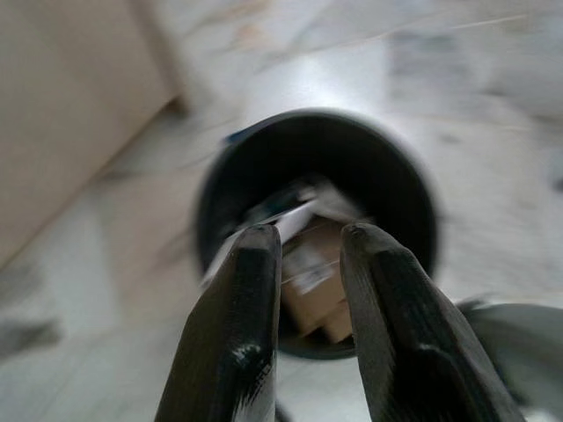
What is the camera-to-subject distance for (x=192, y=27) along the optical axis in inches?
31.35

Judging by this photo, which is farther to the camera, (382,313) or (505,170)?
(505,170)

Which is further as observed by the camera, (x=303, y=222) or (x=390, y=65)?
(x=390, y=65)

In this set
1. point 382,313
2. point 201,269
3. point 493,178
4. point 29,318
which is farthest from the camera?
point 493,178

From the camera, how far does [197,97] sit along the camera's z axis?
77.1 centimetres

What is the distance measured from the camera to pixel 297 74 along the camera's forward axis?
0.792 m

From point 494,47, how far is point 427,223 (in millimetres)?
709

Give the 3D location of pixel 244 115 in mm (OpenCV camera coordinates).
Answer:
(-87, -205, 768)

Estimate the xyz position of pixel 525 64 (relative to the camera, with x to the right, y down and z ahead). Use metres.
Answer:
(0.572, -0.349, 0.848)

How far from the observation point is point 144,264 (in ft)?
2.172

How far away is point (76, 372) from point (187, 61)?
644mm

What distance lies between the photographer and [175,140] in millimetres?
757

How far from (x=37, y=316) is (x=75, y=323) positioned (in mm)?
66

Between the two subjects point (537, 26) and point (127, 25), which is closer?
point (127, 25)

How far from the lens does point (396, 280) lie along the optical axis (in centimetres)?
6.7

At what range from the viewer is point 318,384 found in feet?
1.946

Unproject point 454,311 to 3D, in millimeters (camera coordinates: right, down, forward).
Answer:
(30, 18, 63)

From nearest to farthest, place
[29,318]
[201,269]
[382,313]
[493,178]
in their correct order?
[382,313] → [201,269] → [29,318] → [493,178]

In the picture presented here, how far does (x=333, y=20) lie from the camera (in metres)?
0.828

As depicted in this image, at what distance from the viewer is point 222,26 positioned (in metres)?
0.802

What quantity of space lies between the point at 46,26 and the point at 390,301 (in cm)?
46.1

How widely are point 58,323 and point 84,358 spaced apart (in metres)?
0.075

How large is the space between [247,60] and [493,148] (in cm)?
58.6
